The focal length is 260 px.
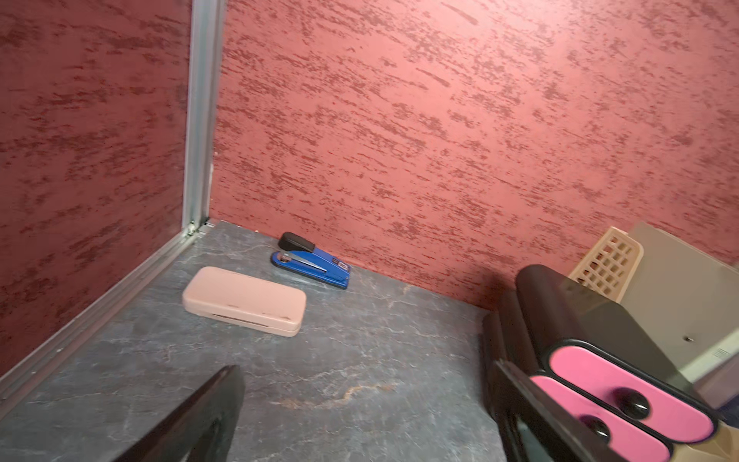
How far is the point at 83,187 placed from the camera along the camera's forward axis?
30.1 centimetres

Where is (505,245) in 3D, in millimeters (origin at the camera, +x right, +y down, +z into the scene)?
(317, 35, 595)

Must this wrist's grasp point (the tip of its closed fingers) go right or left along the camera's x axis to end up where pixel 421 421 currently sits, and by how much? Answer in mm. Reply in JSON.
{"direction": "right", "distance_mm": 75}

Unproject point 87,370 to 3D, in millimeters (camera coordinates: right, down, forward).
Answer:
(-291, 138, 269)

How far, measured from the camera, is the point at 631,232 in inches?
21.42

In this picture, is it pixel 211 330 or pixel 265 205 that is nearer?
pixel 211 330

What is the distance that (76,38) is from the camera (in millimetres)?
249

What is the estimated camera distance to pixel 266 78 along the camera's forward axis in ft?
1.481

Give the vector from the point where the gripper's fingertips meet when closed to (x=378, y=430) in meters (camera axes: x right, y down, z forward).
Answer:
(0.015, 0.187, 0.232)

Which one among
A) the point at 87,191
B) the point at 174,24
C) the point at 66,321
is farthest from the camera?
the point at 174,24

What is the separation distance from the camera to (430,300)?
23.19 inches

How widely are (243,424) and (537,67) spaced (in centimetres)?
63.4

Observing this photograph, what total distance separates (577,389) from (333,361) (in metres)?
0.326

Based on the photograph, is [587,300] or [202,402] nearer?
[202,402]

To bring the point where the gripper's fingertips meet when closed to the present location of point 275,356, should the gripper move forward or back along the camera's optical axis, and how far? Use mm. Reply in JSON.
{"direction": "forward", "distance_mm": 258}

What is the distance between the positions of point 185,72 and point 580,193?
29.84 inches

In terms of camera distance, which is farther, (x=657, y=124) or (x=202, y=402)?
(x=657, y=124)

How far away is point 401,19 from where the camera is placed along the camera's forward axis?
409 millimetres

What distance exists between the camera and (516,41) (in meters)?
0.417

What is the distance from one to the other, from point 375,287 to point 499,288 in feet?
1.083

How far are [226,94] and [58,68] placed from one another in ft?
0.787

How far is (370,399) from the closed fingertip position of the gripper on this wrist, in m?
0.310

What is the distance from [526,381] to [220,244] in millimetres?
522

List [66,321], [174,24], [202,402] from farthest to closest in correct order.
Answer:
[174,24] > [66,321] > [202,402]

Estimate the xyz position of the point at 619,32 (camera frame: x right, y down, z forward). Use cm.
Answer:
(40.1, -29.1, 41.0)

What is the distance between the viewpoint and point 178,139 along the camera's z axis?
1.461 feet

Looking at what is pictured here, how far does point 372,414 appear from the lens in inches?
13.37
